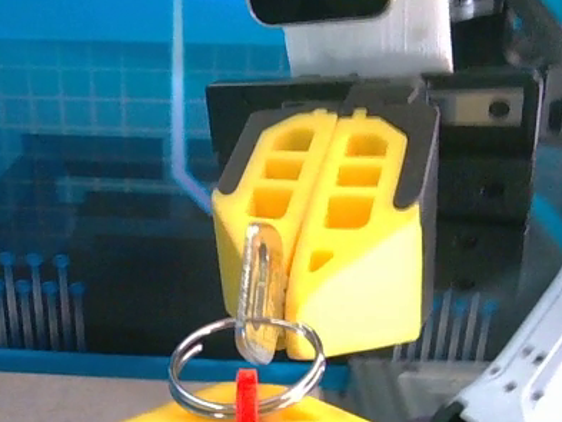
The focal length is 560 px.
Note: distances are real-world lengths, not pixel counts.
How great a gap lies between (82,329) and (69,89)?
1.050ft

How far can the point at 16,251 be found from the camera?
697 mm

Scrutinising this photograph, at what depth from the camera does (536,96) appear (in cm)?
16.3

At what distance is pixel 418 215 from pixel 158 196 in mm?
587

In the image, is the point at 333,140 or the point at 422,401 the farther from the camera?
the point at 422,401

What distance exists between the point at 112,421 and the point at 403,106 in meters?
0.574

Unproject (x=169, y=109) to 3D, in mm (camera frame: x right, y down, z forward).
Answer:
(-131, -119, 645)

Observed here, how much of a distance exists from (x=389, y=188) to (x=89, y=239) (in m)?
0.629

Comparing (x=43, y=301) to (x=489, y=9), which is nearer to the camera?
(x=489, y=9)

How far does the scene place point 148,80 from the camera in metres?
0.634

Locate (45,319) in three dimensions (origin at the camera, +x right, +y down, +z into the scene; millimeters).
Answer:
(-319, 147, 729)

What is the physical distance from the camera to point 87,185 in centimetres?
67.2

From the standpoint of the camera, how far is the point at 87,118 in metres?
0.645

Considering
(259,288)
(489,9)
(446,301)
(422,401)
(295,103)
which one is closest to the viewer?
(259,288)

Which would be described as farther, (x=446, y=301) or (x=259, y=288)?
(x=446, y=301)

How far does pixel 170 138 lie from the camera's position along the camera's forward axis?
656 millimetres

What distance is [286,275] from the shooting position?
0.116m

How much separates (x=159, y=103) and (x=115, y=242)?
18.7 cm

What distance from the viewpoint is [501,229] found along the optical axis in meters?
0.172

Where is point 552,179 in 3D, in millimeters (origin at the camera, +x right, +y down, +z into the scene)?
(323, -38, 688)

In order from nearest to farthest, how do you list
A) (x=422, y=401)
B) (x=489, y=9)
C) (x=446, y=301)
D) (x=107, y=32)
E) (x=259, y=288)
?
(x=259, y=288) → (x=489, y=9) → (x=107, y=32) → (x=422, y=401) → (x=446, y=301)

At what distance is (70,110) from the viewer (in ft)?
2.107
